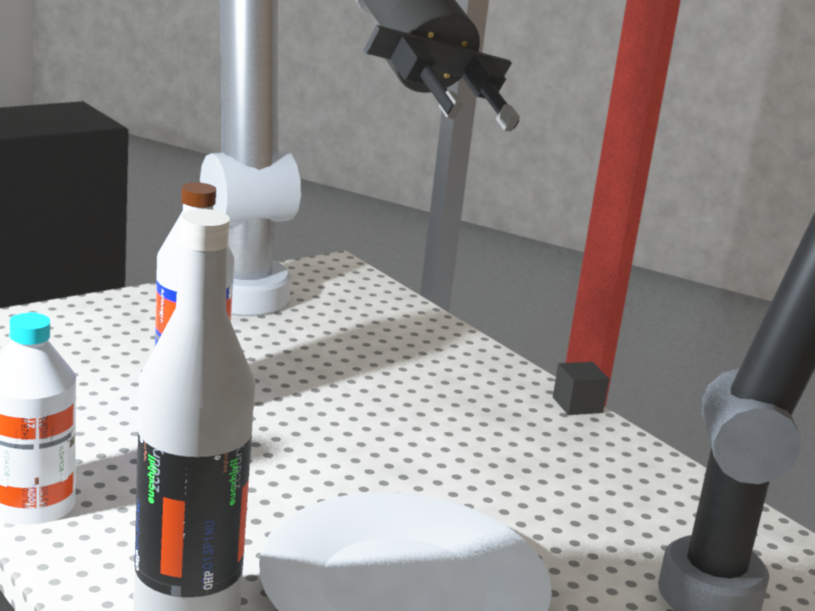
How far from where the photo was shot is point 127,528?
103.7cm

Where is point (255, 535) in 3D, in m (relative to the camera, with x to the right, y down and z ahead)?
(-0.120, 0.182, 1.046)

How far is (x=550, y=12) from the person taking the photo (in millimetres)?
4213

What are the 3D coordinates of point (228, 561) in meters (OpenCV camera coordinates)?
(-0.122, 0.175, 0.903)

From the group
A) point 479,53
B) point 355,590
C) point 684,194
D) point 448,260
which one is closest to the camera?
point 355,590

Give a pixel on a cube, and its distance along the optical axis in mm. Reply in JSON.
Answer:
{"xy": [581, 388], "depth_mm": 1284}

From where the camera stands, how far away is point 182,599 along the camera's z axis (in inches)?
35.38

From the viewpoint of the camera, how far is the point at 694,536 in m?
1.005

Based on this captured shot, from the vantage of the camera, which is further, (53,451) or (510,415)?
(510,415)

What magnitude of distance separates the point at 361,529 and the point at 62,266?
2.191 m

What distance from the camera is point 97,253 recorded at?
3.132 m

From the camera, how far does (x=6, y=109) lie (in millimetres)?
3087

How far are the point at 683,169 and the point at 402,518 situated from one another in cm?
328.6

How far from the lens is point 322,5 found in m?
4.568

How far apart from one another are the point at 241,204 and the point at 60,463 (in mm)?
435

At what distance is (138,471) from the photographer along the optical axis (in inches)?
34.83

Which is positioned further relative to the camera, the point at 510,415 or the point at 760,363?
the point at 510,415

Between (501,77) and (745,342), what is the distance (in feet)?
9.733
